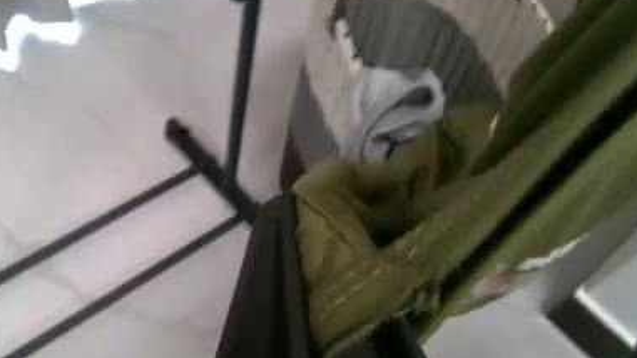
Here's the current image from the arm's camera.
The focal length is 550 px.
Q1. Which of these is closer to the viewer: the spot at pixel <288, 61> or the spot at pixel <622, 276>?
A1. the spot at pixel <622, 276>

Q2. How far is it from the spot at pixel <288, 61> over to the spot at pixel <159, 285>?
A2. ~26 in

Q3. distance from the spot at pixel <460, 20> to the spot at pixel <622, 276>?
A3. ~19 in

